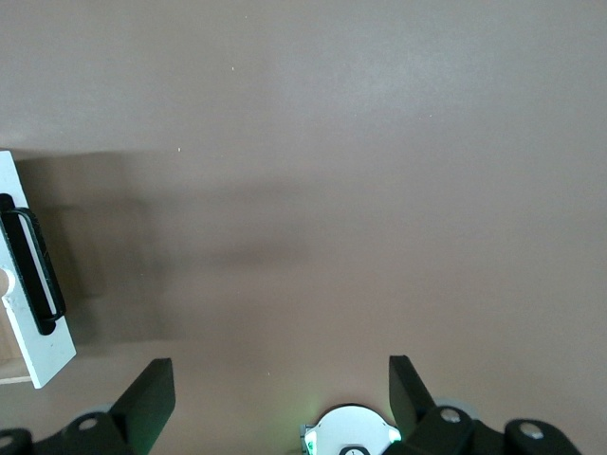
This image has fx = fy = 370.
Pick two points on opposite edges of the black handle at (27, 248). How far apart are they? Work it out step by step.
Real size ≈ 19.8 cm
Endpoints: (9, 195), (54, 328)
Apparent size = sqrt((54 - 9)^2 + (328 - 195)^2) = 140 px
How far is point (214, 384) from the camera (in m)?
0.719
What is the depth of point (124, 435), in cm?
11.1
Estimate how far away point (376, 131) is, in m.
0.567
